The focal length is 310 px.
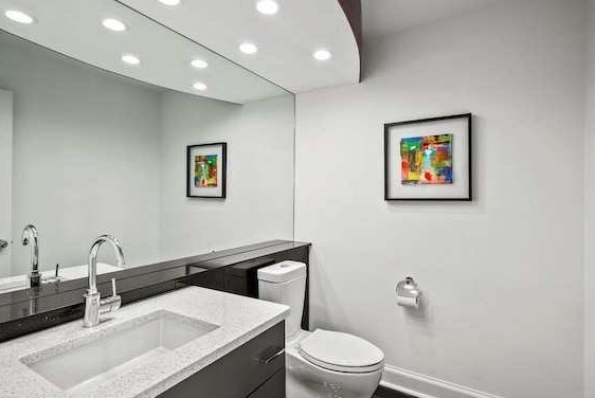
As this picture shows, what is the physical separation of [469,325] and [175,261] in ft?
6.14

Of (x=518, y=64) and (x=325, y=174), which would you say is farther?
(x=325, y=174)

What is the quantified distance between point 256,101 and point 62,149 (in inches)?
57.3

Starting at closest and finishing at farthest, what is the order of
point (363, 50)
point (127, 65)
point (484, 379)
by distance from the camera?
point (127, 65) → point (484, 379) → point (363, 50)

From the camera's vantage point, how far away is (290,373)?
1847 mm

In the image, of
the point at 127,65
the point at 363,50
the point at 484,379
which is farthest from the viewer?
the point at 363,50

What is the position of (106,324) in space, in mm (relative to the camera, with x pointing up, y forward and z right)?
(-455, 1145, -695)

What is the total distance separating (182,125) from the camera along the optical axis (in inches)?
70.3

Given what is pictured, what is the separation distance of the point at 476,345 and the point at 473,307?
24 centimetres

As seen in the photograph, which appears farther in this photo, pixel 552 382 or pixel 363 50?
pixel 363 50

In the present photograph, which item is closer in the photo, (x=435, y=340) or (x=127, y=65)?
(x=127, y=65)

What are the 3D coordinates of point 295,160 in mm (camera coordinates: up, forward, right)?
(333, 2655, -13)

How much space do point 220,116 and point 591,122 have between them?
212cm

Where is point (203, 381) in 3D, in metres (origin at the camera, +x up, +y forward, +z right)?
(-0.54, 0.94, -0.28)

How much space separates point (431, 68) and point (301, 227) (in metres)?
1.53

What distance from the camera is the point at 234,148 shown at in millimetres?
2215

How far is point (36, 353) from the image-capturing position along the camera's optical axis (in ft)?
3.07

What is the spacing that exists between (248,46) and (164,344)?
163 cm

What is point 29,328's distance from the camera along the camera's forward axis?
1055 millimetres

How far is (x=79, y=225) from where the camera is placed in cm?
135

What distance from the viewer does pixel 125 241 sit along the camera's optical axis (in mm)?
1526

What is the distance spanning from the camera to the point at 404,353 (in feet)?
7.23

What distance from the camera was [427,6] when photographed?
196cm
